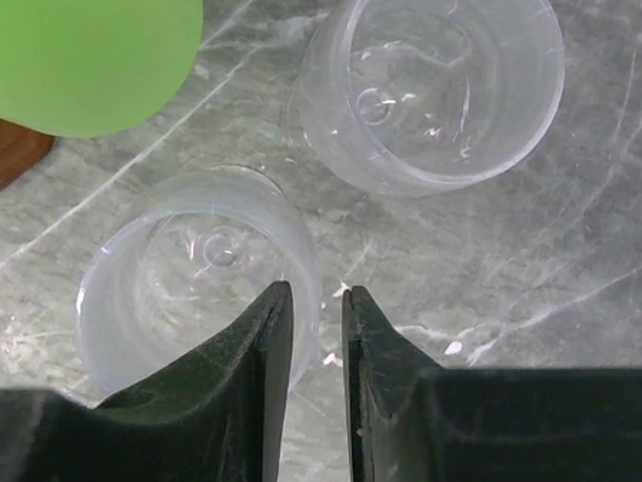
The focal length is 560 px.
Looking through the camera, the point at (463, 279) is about 33.2cm away.
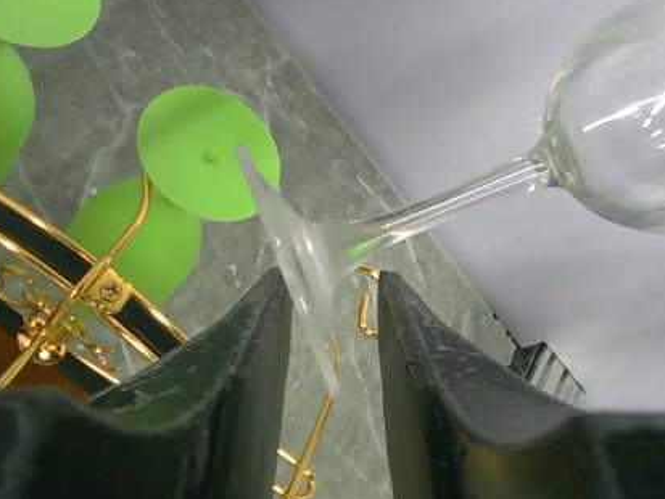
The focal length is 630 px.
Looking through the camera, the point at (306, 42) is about 82.7cm away.
